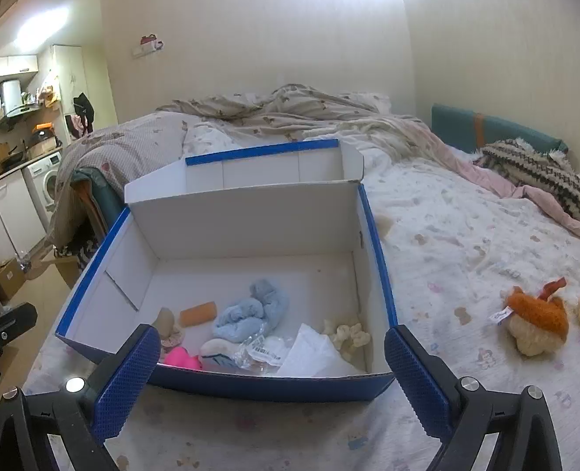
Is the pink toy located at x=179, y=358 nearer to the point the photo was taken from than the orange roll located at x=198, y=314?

yes

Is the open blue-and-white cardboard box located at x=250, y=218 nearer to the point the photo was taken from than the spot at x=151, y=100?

yes

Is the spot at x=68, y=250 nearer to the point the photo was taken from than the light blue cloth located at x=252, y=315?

no

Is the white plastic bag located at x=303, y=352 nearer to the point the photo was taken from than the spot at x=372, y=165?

yes

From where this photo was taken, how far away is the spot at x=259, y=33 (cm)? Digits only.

136.2

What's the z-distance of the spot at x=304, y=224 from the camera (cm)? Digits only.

37.0

